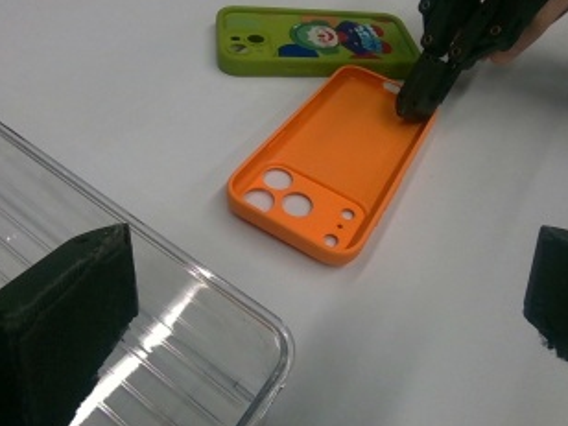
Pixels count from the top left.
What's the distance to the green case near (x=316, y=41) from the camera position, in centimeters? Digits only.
29.8
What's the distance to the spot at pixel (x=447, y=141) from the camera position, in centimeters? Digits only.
26.3
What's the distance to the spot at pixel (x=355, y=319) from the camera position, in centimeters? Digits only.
18.3
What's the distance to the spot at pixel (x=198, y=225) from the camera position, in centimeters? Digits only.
20.4
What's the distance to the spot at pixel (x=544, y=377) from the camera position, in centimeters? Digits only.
17.5
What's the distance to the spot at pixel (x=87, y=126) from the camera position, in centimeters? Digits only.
23.8
